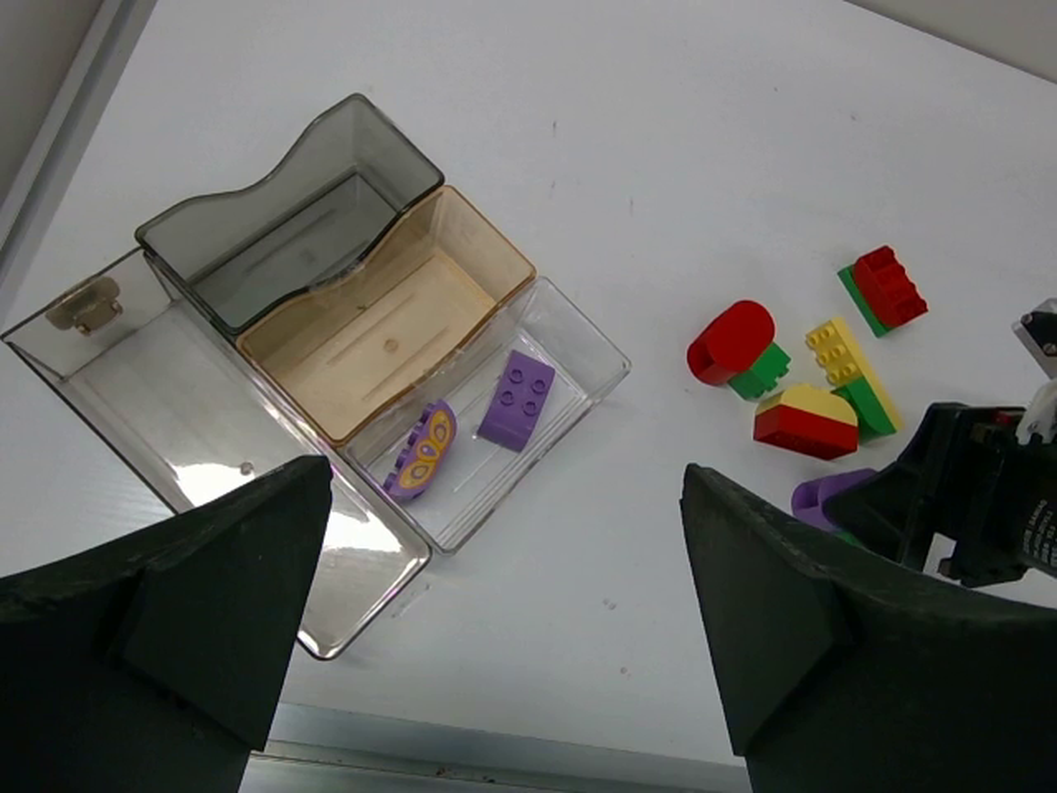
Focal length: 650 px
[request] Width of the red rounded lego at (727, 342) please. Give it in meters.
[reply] Approximately 0.041 meters.
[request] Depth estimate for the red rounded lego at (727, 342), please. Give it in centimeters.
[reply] Approximately 45.2 centimeters.
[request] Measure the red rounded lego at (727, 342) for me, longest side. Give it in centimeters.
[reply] Approximately 7.1 centimeters.
